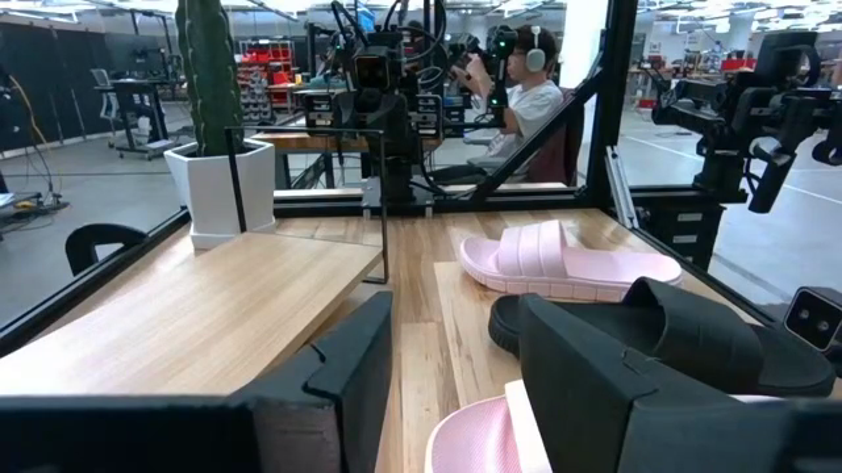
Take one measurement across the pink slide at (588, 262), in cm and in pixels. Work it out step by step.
Real span ~ 26.9 cm
Opposite edges: (461, 250), (681, 271)
Apparent span = sqrt((681 - 461)**2 + (271 - 250)**2) = 221 px
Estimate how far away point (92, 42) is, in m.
4.67
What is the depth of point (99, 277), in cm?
52.2
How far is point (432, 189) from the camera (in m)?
0.79
